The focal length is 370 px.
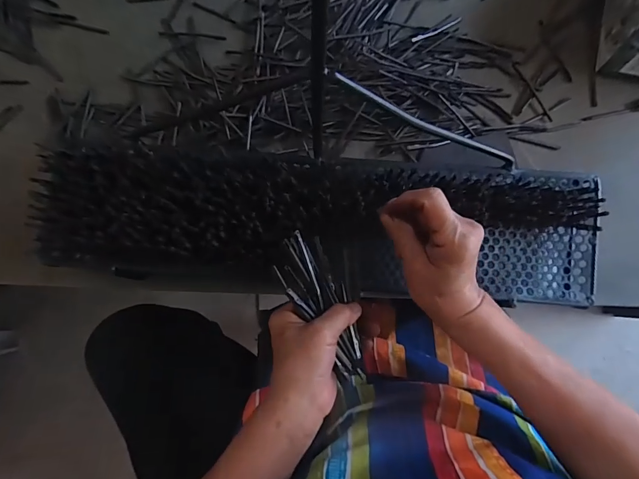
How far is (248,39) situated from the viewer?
529mm

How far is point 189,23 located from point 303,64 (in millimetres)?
185

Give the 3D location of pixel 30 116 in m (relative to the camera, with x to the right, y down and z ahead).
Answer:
(-0.409, -0.174, 0.521)

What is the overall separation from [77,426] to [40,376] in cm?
16.9

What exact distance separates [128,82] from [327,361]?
1.604 feet

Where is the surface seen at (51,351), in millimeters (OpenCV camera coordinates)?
(-739, 310, 1017)

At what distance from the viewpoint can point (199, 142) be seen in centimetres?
50.5

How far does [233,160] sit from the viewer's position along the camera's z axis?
1.280 feet

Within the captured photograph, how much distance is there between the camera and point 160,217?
381 mm

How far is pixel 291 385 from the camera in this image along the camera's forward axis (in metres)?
0.296

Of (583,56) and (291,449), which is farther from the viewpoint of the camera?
(583,56)

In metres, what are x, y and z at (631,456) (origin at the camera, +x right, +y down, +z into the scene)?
(0.218, 0.152, 0.258)

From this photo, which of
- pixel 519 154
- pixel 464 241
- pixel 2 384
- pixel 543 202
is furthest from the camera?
pixel 2 384

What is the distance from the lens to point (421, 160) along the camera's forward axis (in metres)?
0.494

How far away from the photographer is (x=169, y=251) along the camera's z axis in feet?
1.238

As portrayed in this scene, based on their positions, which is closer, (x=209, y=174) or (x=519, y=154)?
(x=209, y=174)

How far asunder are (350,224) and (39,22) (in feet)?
1.816

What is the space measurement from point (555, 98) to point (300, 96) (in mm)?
358

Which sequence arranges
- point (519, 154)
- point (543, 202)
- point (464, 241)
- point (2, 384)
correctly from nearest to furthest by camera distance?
1. point (464, 241)
2. point (543, 202)
3. point (519, 154)
4. point (2, 384)

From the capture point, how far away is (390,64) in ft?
1.689

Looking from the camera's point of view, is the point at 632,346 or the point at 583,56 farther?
the point at 632,346

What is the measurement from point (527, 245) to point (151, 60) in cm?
55.9

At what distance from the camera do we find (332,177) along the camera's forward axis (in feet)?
1.284
